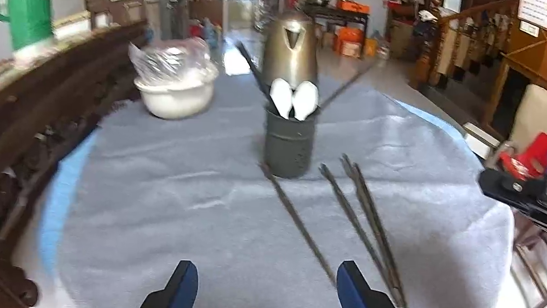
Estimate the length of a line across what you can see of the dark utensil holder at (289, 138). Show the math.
Actual span ≈ 7.1 cm
Edges: (264, 142), (313, 144)
Span in pixels = √((313 − 264)² + (144 − 142)²) = 49 px
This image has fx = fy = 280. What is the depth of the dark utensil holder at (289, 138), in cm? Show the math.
Distance from the camera = focal length × actual span / span in pixels = 280 × 7.1 / 49 = 40.6 cm
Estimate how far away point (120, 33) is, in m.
0.620
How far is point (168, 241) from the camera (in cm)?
31.9
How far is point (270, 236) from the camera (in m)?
0.333
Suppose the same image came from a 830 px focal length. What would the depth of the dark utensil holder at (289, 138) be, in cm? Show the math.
Distance from the camera = focal length × actual span / span in pixels = 830 × 7.1 / 49 = 120.3 cm
